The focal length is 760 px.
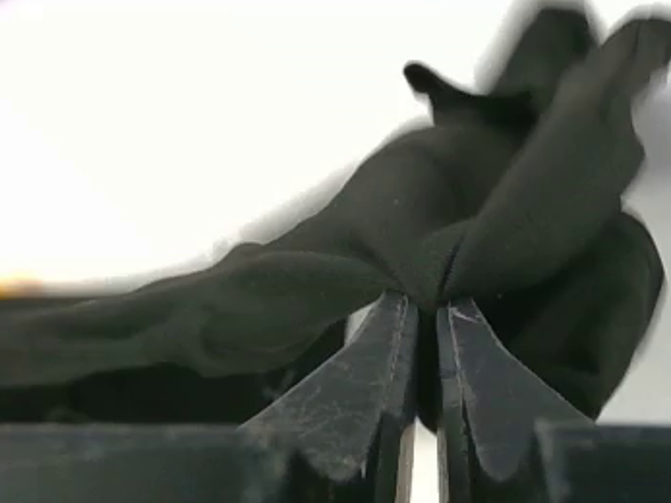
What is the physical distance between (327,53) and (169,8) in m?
0.201

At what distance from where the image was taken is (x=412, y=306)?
12.9 centimetres

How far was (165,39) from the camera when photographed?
0.750 metres

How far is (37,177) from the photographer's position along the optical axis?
806mm

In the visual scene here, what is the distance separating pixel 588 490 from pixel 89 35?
850 mm

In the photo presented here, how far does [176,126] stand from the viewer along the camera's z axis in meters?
0.721

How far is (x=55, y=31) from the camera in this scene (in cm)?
83.6

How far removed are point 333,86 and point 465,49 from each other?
119 mm

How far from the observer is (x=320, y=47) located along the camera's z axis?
653 millimetres

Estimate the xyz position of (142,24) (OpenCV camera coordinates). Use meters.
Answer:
(-0.189, -0.225, 0.771)

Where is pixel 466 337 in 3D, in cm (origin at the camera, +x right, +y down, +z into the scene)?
(1.9, 1.2, 11.0)

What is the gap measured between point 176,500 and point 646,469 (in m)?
0.020

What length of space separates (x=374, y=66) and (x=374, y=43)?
21 mm

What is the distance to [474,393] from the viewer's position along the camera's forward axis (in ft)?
0.292

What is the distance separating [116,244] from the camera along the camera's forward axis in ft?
2.403

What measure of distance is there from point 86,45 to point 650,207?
59.3 centimetres

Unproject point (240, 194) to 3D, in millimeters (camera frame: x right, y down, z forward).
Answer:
(-79, -50, 668)

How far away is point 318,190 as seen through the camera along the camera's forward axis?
2.059 feet
